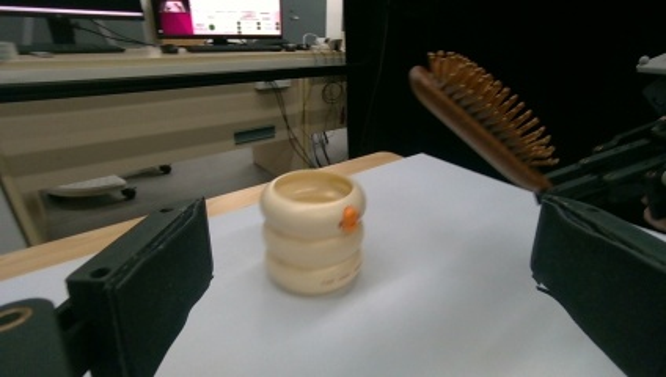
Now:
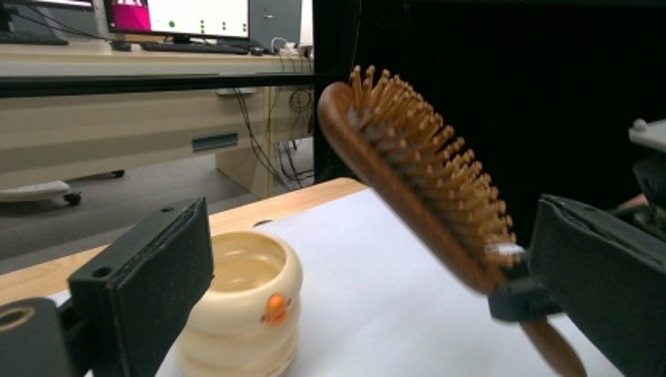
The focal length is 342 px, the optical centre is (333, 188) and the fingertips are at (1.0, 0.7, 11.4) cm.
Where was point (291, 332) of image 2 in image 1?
[357, 248]
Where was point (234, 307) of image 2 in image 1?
[317, 213]
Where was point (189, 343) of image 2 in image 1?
[275, 246]
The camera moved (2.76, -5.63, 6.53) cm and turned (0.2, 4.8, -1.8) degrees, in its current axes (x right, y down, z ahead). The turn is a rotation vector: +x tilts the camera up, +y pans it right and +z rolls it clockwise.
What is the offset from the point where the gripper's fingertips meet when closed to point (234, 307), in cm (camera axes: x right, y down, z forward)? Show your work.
Same point in image 1: (317, 213)
Lens distortion: small
Without the rotation = (317, 213) rotated by (-0.2, -4.8, 1.8) degrees = (287, 213)
Disparity in y = 213 − 307 = -94 px
Pixels from centre = 213 − 188 = 25 px
Depth = (focal length × move down − pixels from centre × move ahead) / disparity = (342 × (-5.63) − 25 × 6.53) / (-94) = (-1925.46 − 163.25) / (-94) = -2088.71 / (-94) = 22.2 cm
Right of the camera = (x − centre x) × depth / focal length = (234 − 333) × 22.2 / 342 = -6.4 cm
Down from the camera = (y − centre y) × depth / focal length = (307 − 188) × 22.2 / 342 = 7.7 cm
Offset = (right, down, depth) − fingertips = (-6.4, 7.7, 22.2) − (1.0, 0.7, 11.4) = (-7.4, 7.0, 10.8) cm
Between the fingers? no
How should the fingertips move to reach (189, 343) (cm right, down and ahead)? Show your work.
Same point in image 1: (275, 246)
Lens distortion: small
Without the rotation = (275, 246) rotated by (-0.2, -4.8, 1.8) degrees = (243, 246)
Disparity in y = 246 − 343 = -97 px
Pixels from centre = 246 − 188 = 58 px
Depth = (focal length × move down − pixels from centre × move ahead) / disparity = (342 × (-5.63) − 58 × 6.53) / (-97) = (-1925.46 − 378.74) / (-97) = -2304.2 / (-97) = 23.8 cm
Right of the camera ≈ -10.2 cm
Down from the camera ≈ 10.9 cm
Offset = (right, down, depth) − fingertips = (-10.2, 10.9, 23.8) − (1.0, 0.7, 11.4) = (-11.2, 10.2, 12.4) cm
Between the fingers? no
